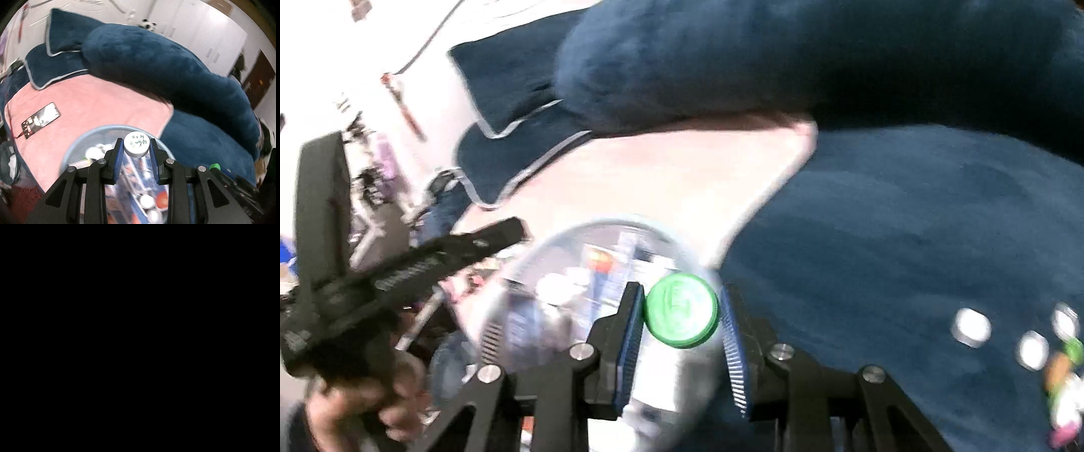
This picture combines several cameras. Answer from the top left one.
From the camera's viewpoint, the farther of the big blue bolster near (155, 58) and the pink sheet near (90, 103) is the big blue bolster.
The segment joining the spot at pixel (95, 126) and the pink sheet near (90, 103) has a length of 11 centimetres.
The camera is separated from the white bottle cap near (137, 143) by 12 centimetres.
In camera coordinates, the spot at pixel (199, 113) has a depth of 55 centimetres.
